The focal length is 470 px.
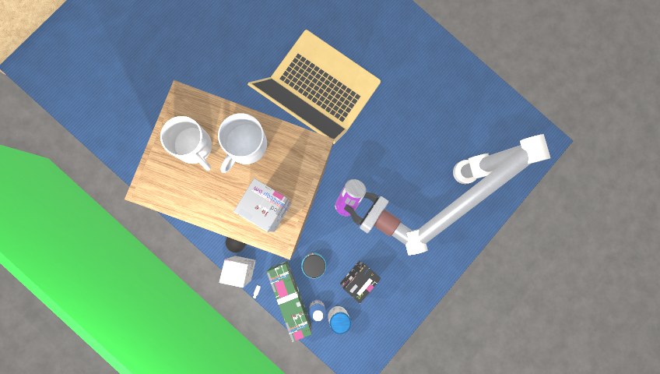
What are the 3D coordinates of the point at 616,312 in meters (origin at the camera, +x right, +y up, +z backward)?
(1.421, -0.621, -2.312)

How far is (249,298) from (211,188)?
1.33 m

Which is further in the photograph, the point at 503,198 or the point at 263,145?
the point at 503,198

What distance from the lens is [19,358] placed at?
215.1 cm

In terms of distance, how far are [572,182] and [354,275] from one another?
1525mm

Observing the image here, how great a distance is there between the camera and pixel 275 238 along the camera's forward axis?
1.02m

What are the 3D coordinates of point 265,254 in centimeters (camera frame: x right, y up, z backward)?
(-21.4, -22.4, -155.0)

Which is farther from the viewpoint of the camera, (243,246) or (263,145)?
(243,246)

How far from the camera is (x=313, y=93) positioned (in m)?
1.60

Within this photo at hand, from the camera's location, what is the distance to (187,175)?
1019 mm

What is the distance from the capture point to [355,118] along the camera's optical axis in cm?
159.7

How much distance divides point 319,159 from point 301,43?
726mm

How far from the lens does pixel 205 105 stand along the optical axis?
103.6 centimetres

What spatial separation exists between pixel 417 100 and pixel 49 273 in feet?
4.14

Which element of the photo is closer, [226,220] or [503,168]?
[226,220]

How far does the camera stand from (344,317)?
1424mm

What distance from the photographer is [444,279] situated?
5.158 ft
